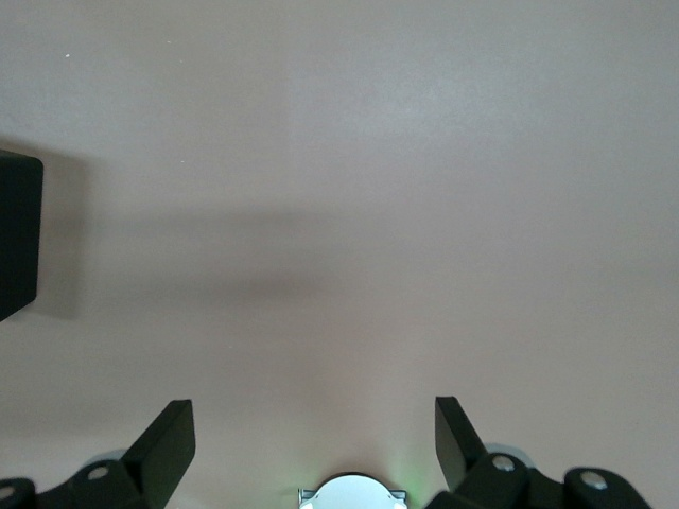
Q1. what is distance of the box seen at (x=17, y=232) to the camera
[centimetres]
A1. Looks like 54.2 centimetres.

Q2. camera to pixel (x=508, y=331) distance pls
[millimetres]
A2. Maybe 639 millimetres.

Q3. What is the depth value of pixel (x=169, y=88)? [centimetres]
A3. Maybe 55.8 centimetres.

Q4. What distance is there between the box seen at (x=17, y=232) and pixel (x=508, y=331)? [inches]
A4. Around 28.2 inches.

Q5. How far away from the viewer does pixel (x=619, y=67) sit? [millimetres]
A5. It's 543 millimetres away.

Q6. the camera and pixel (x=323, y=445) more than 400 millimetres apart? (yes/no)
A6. Yes

